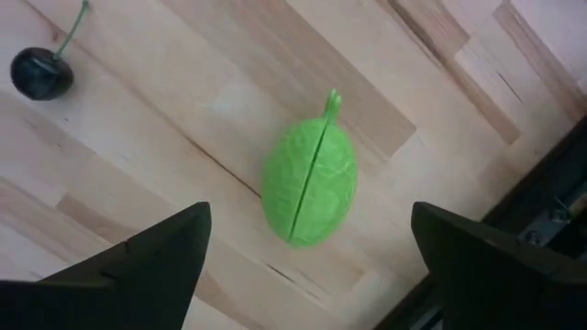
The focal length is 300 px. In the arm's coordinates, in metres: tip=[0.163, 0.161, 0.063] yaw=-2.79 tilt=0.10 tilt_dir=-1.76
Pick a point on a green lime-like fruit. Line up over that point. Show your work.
Green lime-like fruit: pixel (310, 179)
Spot straight below the gripper: (310, 184)
Gap right in the picture ≈ 0.000 m
Gap up in the picture ≈ 0.003 m
Picture right, in the arm's axes = (cos(yaw), sin(yaw)) = (cos(-2.79), sin(-2.79)) = (-0.939, -0.344)
Picture up, in the arm's axes = (-sin(yaw), cos(yaw)) = (0.344, -0.939)
Move = gap right × picture right + gap up × picture up = 0.000 × (-0.939, -0.344) + 0.003 × (0.344, -0.939) = (0.001, -0.003) m
New position = tip + move = (0.163, 0.161) + (0.001, -0.003) = (0.164, 0.158) m
Distance to move = √(0.001² + (-0.003)²) = 0.003 m
Lined up before the move (within 0.02 m)? 0.003 < 0.02, so yes
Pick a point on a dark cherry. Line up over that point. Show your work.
Dark cherry: pixel (41, 74)
Spot straight below the gripper: (310, 184)
Gap right in the picture ≈ -0.128 m
Gap up in the picture ≈ 0.050 m
Picture right, in the arm's axes = (cos(yaw), sin(yaw)) = (cos(-2.79), sin(-2.79)) = (-0.939, -0.344)
Picture up, in the arm's axes = (-sin(yaw), cos(yaw)) = (0.344, -0.939)
Move = gap right × picture right + gap up × picture up = -0.128 × (-0.939, -0.344) + 0.050 × (0.344, -0.939) = (0.137, -0.003) m
New position = tip + move = (0.163, 0.161) + (0.137, -0.003) = (0.300, 0.158) m
Distance to move = √(0.137² + (-0.003)²) = 0.137 m
Lined up before the move (within 0.02 m)? 0.137 ≥ 0.02, so no
